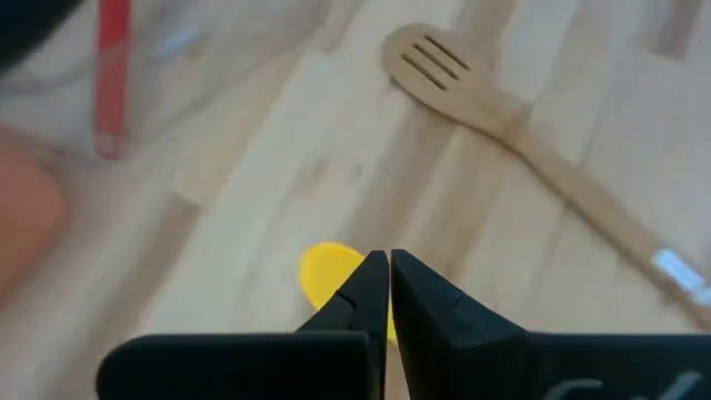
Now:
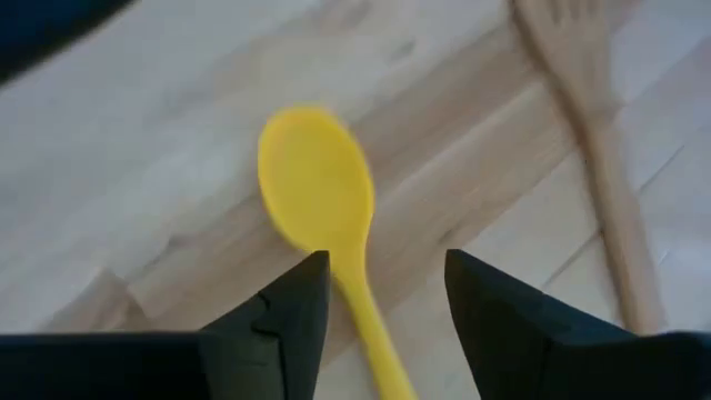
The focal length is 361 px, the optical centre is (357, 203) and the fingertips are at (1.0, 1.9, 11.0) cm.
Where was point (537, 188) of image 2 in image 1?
[500, 199]
